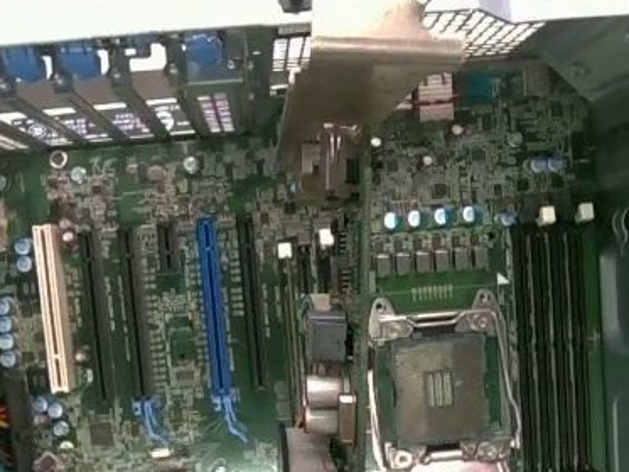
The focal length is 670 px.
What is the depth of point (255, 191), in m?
0.347
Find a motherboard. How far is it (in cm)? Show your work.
Location: (179, 299)
Edges: (4, 366), (598, 322)
Apparent size = sqrt((598 - 4)^2 + (366 - 322)^2) = 596 px
Physical size ≈ 31.6 cm
Depth = focal length * physical size / apparent size = 670 * 31.6 / 596 = 35.5 cm
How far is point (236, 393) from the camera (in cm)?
35.3
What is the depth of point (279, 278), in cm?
35.0
